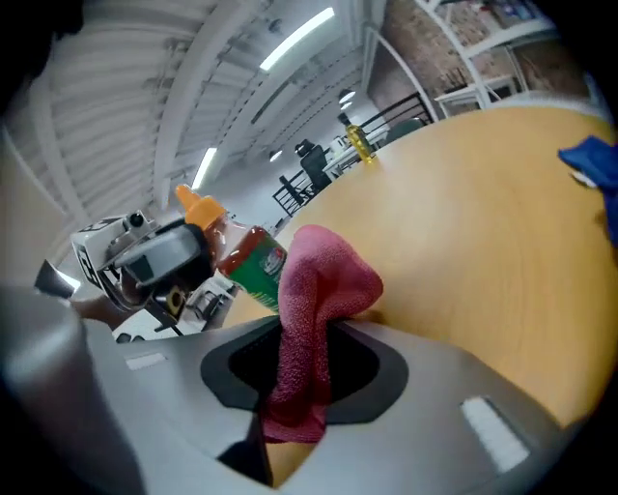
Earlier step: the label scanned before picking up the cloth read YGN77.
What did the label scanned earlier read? The label scanned earlier read YGN77.
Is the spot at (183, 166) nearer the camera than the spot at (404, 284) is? no
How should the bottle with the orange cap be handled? Grip its body gently, keeping it upright
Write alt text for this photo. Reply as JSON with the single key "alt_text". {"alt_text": "Wrist-camera view of a gripper holding a reddish-pink cloth over a wooden table, with a sauce bottle and another robot gripper nearby."}
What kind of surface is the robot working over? A light wooden tabletop
